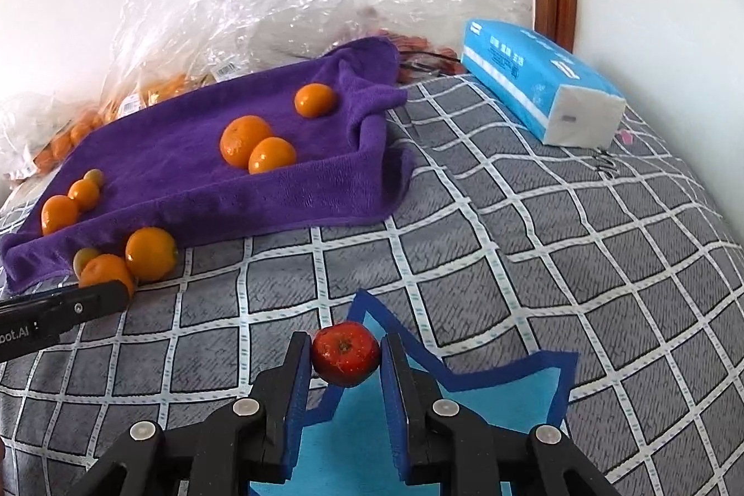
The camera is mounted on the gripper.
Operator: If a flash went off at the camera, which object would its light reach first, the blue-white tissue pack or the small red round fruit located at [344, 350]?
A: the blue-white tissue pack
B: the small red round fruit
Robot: B
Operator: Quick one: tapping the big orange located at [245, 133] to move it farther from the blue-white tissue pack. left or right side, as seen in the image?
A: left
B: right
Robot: B
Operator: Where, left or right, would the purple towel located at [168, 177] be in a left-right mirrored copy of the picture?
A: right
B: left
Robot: A
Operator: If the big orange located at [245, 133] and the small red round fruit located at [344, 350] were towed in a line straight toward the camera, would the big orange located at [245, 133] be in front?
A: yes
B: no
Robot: B
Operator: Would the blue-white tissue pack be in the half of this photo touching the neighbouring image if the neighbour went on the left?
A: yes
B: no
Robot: B
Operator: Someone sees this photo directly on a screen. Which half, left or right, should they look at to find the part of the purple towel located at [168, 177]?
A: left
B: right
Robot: A
